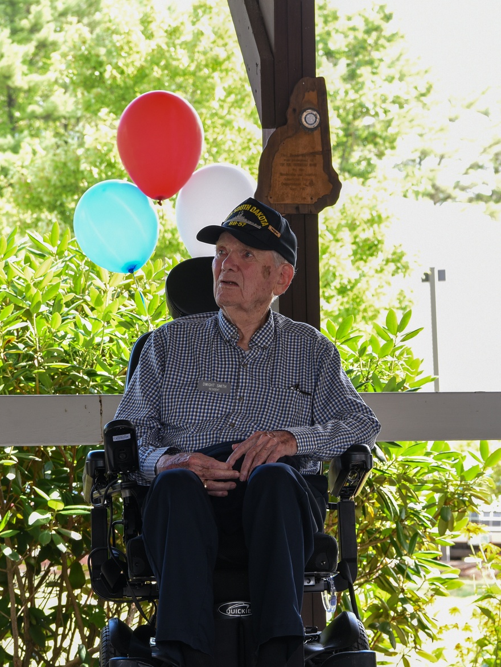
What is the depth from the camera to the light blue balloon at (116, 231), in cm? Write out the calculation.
Edges: (116, 179), (116, 272)
Real size across the line of sight ≈ 30.8 cm
Apparent size = 272 - 179 = 93 px
Focal length ≈ 1940 px
Depth = focal length · real size / apparent size = 1940 · 30.8 / 93 = 642.5 cm
